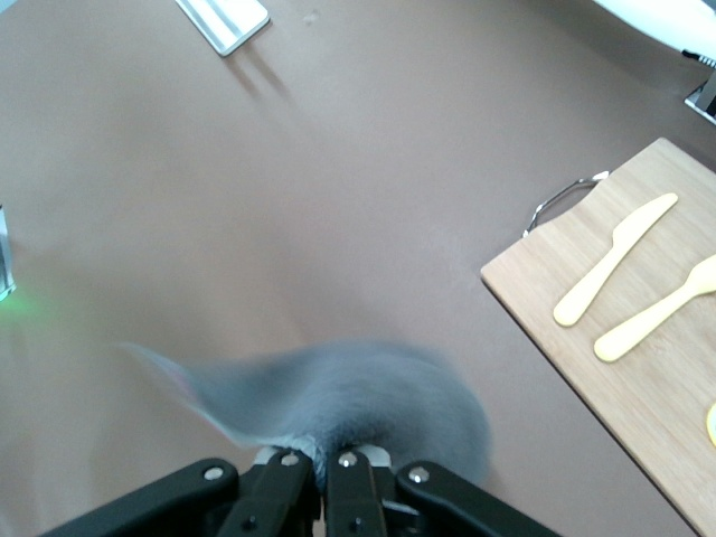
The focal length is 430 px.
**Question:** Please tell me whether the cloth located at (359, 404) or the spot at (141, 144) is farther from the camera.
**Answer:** The spot at (141, 144).

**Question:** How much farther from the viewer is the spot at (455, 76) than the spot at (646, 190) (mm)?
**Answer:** 128 mm.

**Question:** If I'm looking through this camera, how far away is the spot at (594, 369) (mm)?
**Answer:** 396 mm.

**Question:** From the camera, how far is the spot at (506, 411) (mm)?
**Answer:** 419 mm.

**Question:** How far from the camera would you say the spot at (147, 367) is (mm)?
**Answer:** 559 mm.

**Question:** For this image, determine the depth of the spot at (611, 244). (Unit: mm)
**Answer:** 427 mm.

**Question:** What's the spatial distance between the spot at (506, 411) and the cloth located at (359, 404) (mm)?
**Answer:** 321 mm.

